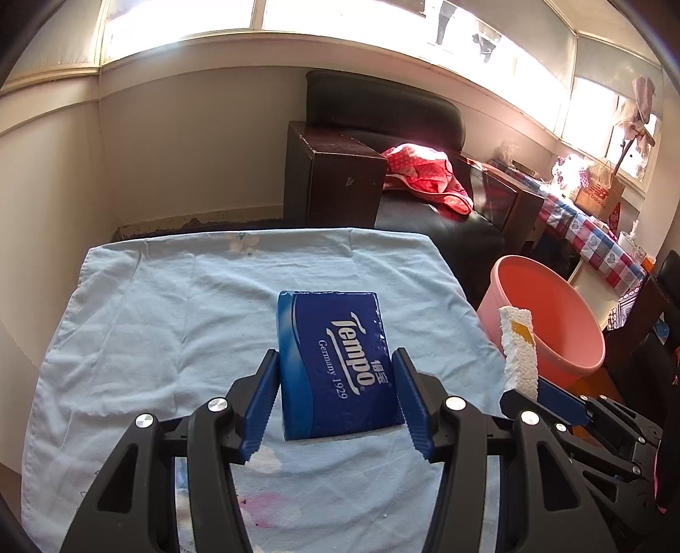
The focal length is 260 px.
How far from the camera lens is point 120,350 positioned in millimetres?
189

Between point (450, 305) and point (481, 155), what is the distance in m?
1.712

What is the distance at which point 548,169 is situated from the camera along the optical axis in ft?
5.245

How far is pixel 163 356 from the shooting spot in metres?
0.199

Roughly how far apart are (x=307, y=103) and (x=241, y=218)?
0.697m

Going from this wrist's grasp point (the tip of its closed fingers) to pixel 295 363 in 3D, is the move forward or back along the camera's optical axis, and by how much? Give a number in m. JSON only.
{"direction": "back", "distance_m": 0.020}

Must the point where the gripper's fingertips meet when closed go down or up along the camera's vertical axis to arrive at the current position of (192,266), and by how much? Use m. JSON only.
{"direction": "up", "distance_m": 0.063}

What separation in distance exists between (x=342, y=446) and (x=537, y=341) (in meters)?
0.222

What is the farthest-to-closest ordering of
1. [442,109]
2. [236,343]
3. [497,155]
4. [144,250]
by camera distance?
[497,155]
[442,109]
[144,250]
[236,343]

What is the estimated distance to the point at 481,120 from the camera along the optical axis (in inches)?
48.27

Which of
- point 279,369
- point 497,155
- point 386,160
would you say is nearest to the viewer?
point 279,369

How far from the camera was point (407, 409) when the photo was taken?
9.1 cm

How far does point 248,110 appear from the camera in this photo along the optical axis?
3.023 feet

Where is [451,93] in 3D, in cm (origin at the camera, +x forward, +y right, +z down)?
(104.2, 62.4, -107.4)

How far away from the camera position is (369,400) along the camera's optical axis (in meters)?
0.107

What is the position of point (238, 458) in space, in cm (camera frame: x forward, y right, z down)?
(6.2, -2.9, 5.0)

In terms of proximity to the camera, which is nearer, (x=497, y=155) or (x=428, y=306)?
(x=428, y=306)

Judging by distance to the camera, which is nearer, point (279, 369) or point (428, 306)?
point (279, 369)

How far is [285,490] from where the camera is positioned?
13.9 centimetres

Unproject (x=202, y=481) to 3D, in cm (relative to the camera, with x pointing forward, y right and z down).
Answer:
(4.4, -3.3, 4.7)

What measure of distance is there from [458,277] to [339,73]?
3.201 feet

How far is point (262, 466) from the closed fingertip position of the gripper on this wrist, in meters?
0.107

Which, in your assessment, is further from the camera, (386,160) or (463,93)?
(463,93)

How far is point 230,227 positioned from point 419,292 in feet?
3.953

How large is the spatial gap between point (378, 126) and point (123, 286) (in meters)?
1.082

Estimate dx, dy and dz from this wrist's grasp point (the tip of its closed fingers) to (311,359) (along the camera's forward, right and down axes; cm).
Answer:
(-1.8, -1.1, -0.4)

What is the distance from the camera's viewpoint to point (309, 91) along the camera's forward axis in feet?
2.746
